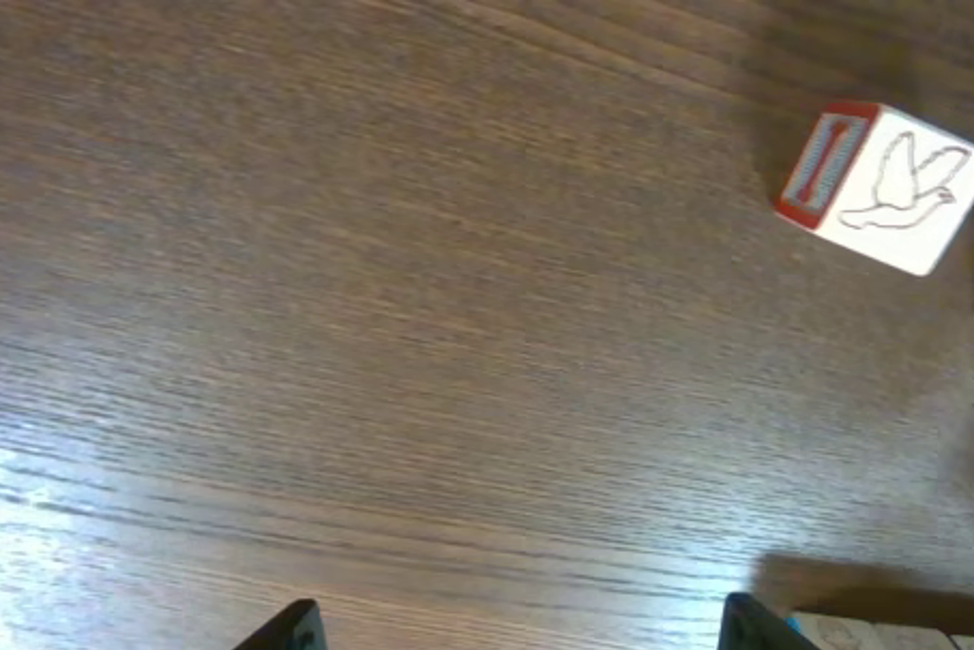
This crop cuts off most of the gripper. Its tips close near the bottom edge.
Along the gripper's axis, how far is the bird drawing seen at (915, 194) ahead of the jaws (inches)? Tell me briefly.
3.4 inches forward.
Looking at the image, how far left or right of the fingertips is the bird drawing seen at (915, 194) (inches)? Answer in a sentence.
It comes to 3.4 inches right.
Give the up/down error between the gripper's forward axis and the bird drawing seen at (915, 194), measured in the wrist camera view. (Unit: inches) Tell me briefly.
Target offset 1.7 inches up.
